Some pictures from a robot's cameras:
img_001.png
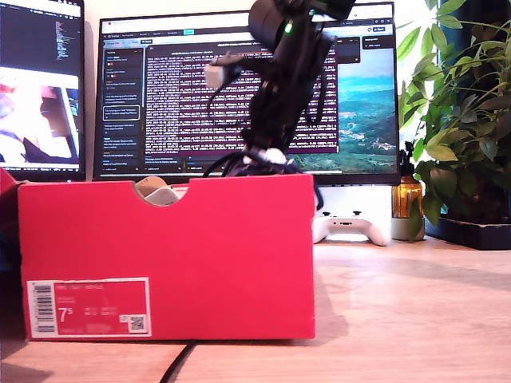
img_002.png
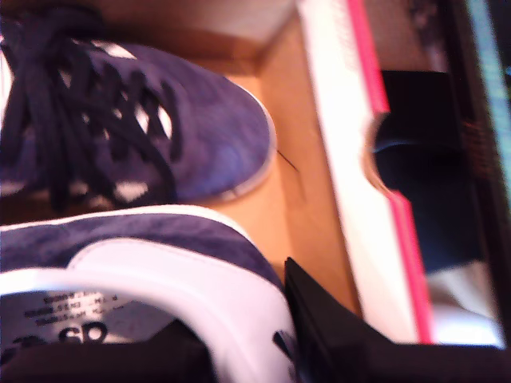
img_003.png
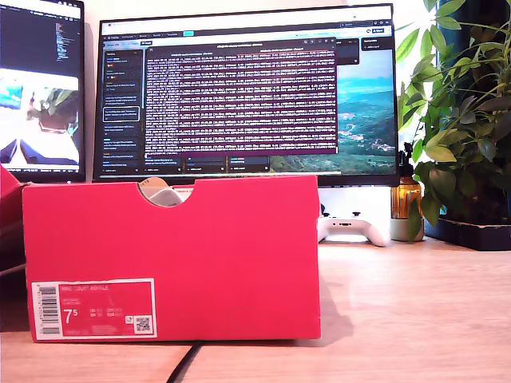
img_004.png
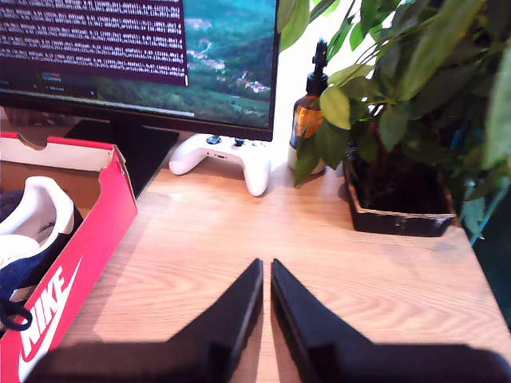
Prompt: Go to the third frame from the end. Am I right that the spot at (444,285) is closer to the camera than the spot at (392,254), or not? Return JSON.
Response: {"answer": false}

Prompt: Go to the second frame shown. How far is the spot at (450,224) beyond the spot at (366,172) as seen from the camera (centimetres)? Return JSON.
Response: {"answer_cm": 14.6}

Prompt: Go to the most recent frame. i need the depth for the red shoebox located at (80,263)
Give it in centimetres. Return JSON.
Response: {"answer_cm": 36.9}

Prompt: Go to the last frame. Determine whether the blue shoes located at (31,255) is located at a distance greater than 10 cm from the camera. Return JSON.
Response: {"answer": true}

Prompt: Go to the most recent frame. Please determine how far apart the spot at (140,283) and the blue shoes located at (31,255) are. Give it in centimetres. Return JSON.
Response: {"answer_cm": 12.0}

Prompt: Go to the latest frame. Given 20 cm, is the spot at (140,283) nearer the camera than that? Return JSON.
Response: {"answer": false}

